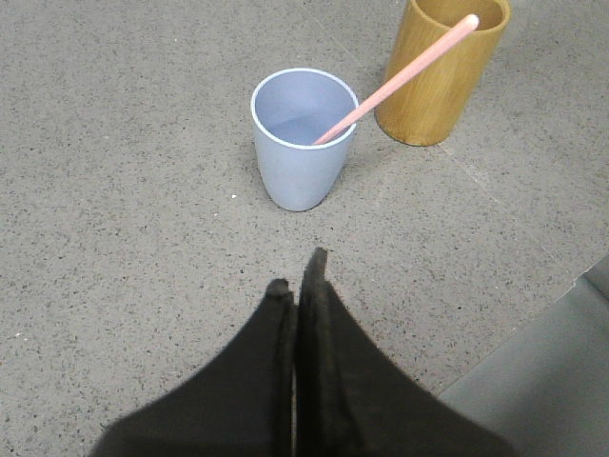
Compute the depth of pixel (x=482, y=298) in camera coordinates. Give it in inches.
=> 15.1 in
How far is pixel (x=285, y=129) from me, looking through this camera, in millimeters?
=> 399 mm
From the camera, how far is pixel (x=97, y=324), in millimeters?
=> 348 mm
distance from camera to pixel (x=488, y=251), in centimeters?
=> 40.6 cm
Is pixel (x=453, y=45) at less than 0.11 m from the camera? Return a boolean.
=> false
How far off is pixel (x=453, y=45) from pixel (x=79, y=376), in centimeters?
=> 32.2 cm
